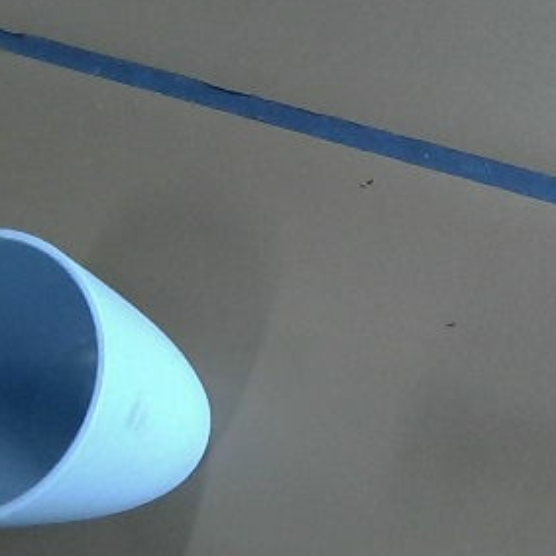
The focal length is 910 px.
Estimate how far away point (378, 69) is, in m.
0.355
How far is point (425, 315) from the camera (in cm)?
32.8
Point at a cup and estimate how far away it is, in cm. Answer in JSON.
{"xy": [8, 395], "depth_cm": 30.5}
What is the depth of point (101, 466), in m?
0.245
